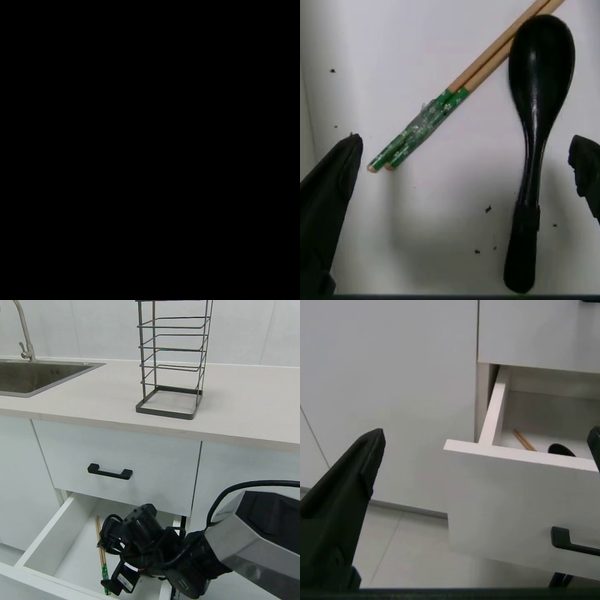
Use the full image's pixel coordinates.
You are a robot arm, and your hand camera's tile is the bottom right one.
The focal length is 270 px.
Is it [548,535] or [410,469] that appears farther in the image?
[410,469]

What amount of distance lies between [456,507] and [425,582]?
46.0cm

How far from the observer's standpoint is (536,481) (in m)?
0.266

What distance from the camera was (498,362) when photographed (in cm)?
42.7

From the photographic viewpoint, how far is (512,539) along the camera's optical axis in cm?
34.9

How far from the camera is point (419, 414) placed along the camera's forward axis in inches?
20.67

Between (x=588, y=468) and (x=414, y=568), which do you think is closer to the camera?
(x=588, y=468)

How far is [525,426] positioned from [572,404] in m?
0.150

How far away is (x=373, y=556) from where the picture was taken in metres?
0.737

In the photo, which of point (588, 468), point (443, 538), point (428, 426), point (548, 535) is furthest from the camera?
point (443, 538)

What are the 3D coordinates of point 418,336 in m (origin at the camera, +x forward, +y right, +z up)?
(0.432, -0.047, 0.177)

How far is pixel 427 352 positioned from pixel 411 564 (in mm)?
537

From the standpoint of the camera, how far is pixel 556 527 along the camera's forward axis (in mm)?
311

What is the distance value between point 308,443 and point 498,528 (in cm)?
50.9

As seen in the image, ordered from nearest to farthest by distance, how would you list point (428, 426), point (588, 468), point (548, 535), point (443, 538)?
1. point (588, 468)
2. point (548, 535)
3. point (428, 426)
4. point (443, 538)

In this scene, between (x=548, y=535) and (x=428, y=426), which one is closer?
(x=548, y=535)

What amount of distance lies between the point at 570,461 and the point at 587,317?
0.760 ft

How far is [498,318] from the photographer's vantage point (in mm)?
387

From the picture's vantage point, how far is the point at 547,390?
2.143ft

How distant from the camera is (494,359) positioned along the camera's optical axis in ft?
1.396

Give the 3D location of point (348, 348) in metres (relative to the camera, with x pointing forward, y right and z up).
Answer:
(0.476, -0.170, 0.171)

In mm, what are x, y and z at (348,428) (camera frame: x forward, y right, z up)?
(591, -211, 44)

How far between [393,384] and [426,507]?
1.086 ft
